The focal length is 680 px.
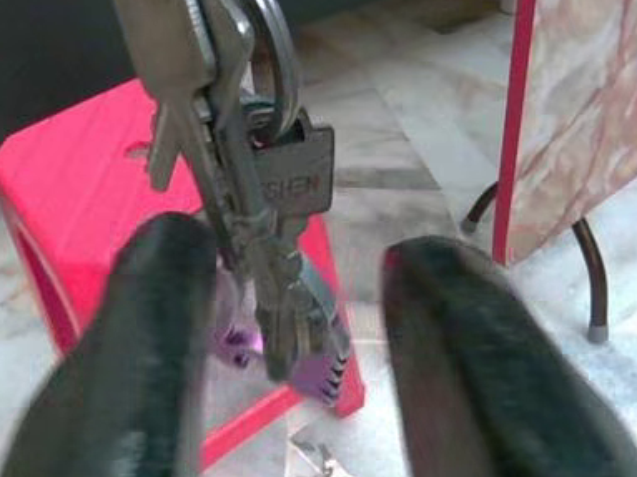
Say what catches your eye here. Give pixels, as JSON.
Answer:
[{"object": "ring so keys", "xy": [235, 178]}]

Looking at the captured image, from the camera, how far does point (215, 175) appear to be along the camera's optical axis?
10.0 cm

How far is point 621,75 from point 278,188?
0.73 m

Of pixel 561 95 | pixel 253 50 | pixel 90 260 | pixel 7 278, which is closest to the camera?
pixel 253 50

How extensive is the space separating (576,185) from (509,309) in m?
0.78

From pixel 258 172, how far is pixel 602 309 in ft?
3.21

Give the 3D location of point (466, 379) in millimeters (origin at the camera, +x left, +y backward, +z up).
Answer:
(-15, -73, -15)

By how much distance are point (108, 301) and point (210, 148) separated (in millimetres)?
28

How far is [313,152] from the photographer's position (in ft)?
0.37

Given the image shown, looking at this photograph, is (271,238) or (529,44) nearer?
(271,238)

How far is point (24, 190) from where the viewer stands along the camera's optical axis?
0.65 metres

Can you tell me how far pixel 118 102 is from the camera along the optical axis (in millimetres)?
742

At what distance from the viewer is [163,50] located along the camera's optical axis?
0.307 feet

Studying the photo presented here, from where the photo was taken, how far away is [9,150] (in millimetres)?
696

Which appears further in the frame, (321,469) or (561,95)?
(321,469)

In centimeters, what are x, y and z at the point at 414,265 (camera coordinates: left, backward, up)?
(-1.3, -9.4, -0.4)

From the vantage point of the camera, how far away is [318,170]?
0.377ft

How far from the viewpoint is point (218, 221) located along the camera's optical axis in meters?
0.11
